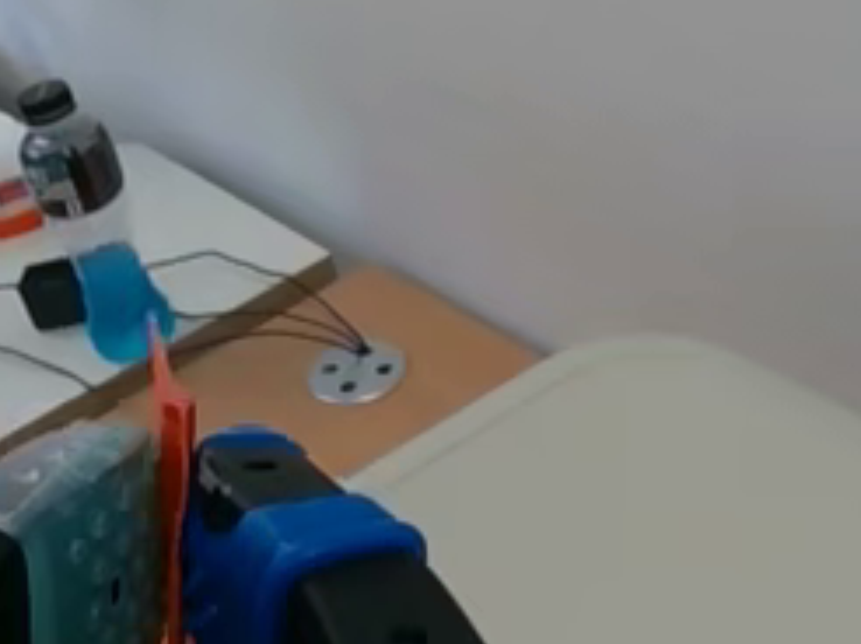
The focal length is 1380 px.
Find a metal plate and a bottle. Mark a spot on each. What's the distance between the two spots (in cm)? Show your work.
Metal plate: pixel (344, 376), depth ~ 101.4 cm
Bottle: pixel (71, 166), depth ~ 98.3 cm
Difference across the image ~ 24.6 cm
Depth difference = 101.4 - 98.3 = 3.1 cm
Distance = sqrt(difference across the image**2 + depth difference**2) = sqrt(24.6**2 + 3.1**2) = 24.8 cm
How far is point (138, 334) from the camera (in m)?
1.076
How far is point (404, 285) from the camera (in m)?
1.087
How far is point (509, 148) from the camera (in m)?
0.891
